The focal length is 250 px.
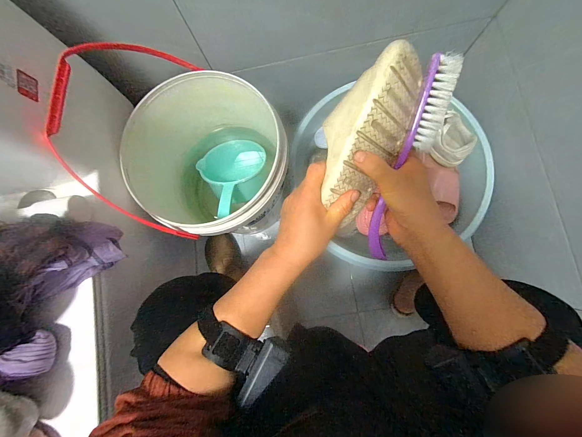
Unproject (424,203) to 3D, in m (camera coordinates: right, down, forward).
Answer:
(0.132, -0.015, 0.245)

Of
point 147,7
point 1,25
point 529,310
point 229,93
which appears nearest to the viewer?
point 529,310

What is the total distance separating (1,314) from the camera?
0.29 m

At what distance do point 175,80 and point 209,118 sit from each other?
13.0 cm

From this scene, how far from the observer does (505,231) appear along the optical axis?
0.59 metres

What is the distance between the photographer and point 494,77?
547mm

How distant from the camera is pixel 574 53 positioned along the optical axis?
0.40m

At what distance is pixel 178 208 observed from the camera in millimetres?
618

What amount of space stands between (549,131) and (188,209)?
78.2 cm

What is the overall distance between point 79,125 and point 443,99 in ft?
1.82

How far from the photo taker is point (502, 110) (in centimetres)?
54.7

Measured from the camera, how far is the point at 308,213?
0.896 feet

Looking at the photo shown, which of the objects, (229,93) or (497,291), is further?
(229,93)

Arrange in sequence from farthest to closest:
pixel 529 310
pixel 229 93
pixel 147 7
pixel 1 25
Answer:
pixel 229 93
pixel 147 7
pixel 1 25
pixel 529 310

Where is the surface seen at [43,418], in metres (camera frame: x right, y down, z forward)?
(-0.322, 0.259, 0.322)

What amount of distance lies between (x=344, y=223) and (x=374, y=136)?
4.55 inches

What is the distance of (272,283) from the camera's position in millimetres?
266

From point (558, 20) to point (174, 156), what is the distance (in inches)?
29.85

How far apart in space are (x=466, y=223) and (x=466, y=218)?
12mm

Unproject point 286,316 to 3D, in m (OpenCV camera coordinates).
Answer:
(-0.014, 0.278, 0.708)

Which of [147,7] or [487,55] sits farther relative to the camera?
[487,55]

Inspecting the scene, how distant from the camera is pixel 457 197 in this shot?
1.909 ft

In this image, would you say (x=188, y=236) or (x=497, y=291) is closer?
(x=497, y=291)
